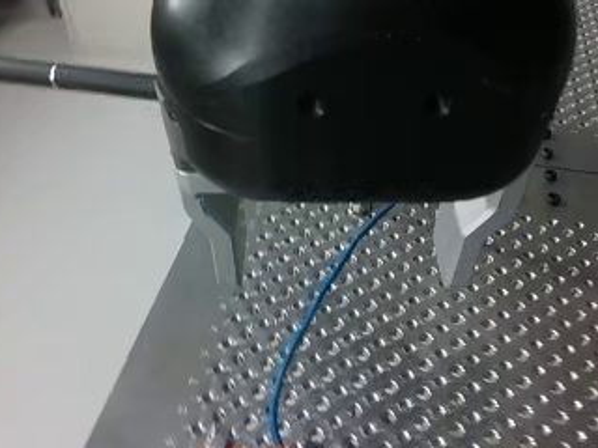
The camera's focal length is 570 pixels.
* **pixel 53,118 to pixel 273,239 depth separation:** 131.9 centimetres
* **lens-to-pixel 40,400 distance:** 112.3 centimetres
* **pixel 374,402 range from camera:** 34.9 centimetres
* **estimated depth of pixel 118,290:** 130.5 centimetres
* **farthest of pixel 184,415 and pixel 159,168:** Pixel 159,168
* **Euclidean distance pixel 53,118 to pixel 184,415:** 163.9 centimetres
